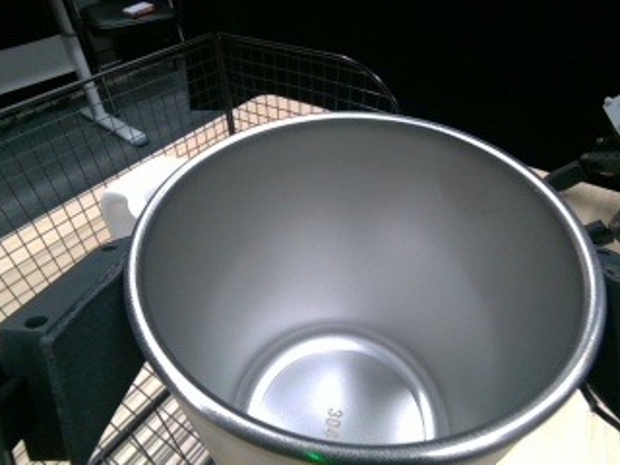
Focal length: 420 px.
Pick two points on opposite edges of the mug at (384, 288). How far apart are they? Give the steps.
True span ≈ 8.4 cm
Edges: (126, 288), (603, 288)
Span in pixels = 603 − 126 = 477 px
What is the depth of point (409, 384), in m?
0.13
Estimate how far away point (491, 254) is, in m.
0.10
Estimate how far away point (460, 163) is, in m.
0.11
